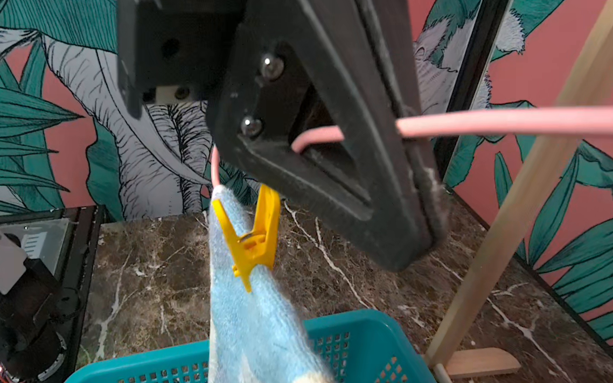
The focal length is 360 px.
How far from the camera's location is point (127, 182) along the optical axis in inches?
25.89

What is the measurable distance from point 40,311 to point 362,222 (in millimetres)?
402

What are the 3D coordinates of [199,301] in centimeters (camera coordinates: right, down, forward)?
(-16.2, 15.4, 51.5)

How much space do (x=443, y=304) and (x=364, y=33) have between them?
1.752 feet

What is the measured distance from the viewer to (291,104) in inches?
4.70

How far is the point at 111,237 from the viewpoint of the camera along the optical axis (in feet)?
1.96

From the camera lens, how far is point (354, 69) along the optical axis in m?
0.09

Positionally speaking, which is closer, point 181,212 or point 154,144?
point 154,144

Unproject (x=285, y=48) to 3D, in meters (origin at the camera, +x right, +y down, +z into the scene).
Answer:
(-0.007, -0.036, 0.102)

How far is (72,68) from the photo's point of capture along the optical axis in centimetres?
53.2

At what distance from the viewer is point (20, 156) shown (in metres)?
0.57

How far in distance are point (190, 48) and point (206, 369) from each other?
1.076ft

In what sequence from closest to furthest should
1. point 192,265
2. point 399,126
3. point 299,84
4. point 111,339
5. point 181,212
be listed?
point 399,126 → point 299,84 → point 111,339 → point 192,265 → point 181,212

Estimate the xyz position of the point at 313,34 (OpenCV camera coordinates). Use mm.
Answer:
(1, -35, 91)

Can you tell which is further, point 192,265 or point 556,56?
point 556,56

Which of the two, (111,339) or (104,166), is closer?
(111,339)

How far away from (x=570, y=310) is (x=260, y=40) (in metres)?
0.67

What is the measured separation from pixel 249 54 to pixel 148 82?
0.03 meters

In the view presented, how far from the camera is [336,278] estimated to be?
0.58 m

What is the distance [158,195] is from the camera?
27.25 inches

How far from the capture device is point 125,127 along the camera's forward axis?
603mm

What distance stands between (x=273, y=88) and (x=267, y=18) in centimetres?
1.9

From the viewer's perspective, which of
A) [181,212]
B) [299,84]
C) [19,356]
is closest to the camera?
[299,84]
